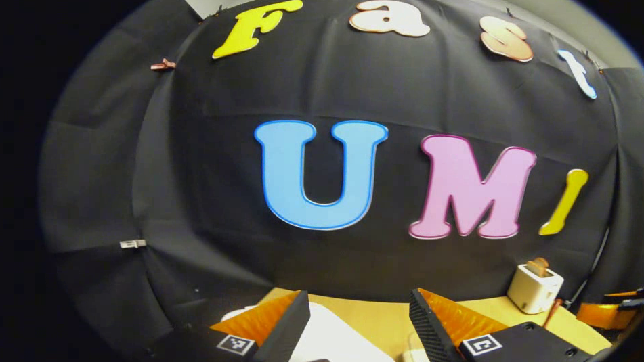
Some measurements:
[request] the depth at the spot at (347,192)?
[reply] 53.3 centimetres
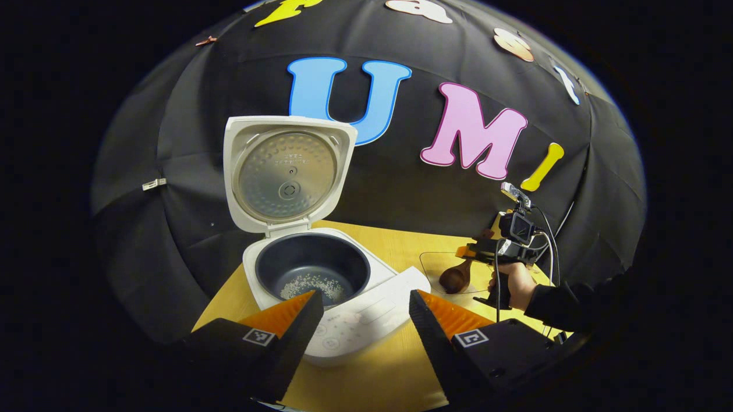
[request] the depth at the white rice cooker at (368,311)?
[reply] 18.1 centimetres
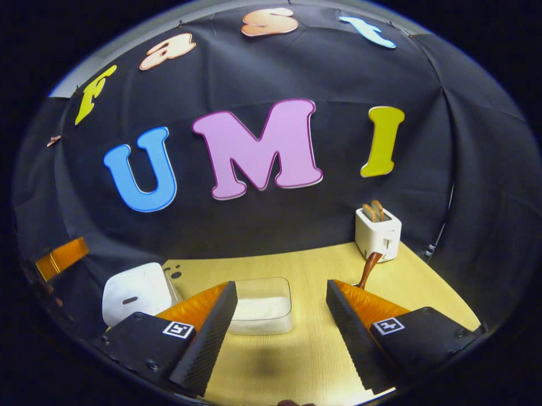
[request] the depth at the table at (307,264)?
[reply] 63.4 centimetres
